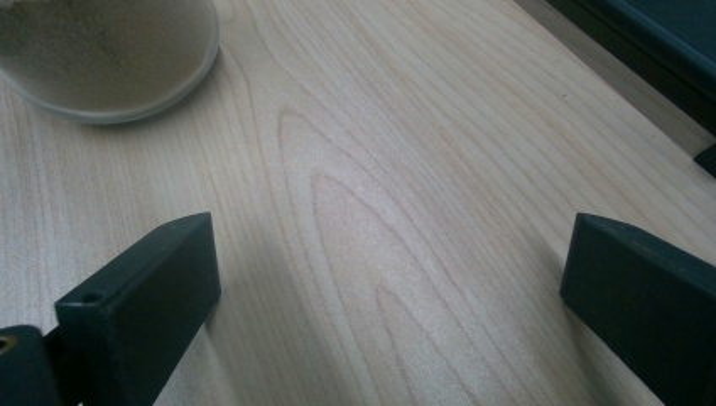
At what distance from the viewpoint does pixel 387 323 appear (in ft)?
0.255

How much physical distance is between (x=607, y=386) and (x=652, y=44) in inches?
3.67

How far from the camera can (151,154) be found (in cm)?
9.9

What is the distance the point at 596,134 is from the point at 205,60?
0.111 metres

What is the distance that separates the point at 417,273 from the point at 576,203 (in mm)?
45

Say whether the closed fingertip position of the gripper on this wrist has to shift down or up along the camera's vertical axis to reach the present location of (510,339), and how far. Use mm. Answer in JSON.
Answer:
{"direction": "down", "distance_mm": 22}

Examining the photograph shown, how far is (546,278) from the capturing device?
8.3 centimetres

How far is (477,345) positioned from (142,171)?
9.2 centimetres

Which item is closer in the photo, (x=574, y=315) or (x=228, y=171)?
(x=574, y=315)

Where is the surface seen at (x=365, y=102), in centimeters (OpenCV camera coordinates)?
(0.2, -3.0, 10.9)

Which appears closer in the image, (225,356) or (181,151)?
(225,356)

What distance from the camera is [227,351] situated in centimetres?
7.2

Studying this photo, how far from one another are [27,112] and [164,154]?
0.047 metres

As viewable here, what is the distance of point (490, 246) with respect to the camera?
0.283ft

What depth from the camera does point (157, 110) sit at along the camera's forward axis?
0.097 metres

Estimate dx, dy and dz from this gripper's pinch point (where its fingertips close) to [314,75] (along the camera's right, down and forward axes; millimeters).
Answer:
(-22, -47, 3)

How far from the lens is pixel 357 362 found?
0.243 ft

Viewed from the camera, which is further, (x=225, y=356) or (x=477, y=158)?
(x=477, y=158)

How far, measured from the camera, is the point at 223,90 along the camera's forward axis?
112mm

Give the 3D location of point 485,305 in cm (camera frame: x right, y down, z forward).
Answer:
(2.8, 2.2, 8.0)

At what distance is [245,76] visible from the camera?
115mm

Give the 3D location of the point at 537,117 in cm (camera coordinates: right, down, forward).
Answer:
(5.2, -2.5, 10.6)

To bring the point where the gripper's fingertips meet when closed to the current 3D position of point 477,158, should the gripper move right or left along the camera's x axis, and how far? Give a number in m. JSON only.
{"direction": "right", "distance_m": 0.023}

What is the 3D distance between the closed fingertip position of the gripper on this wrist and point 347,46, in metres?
0.061
